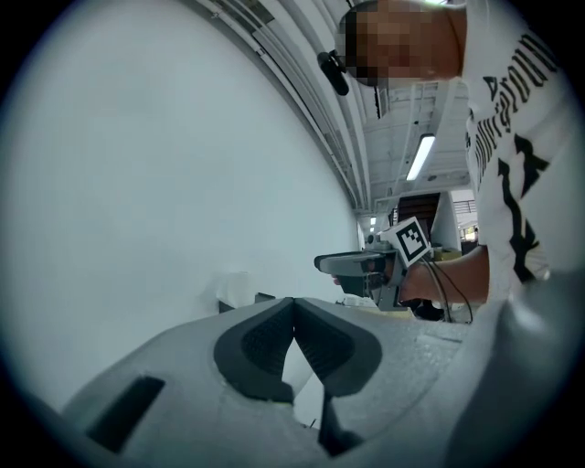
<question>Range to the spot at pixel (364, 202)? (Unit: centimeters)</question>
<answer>Around 335.2 centimeters.</answer>
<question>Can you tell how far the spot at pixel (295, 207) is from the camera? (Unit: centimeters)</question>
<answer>Its depth is about 85.7 centimeters.</answer>
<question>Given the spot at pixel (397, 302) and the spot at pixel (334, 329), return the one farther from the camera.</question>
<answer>The spot at pixel (397, 302) is the more distant one.</answer>
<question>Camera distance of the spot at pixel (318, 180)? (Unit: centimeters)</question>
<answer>Close to 128.4 centimeters.</answer>
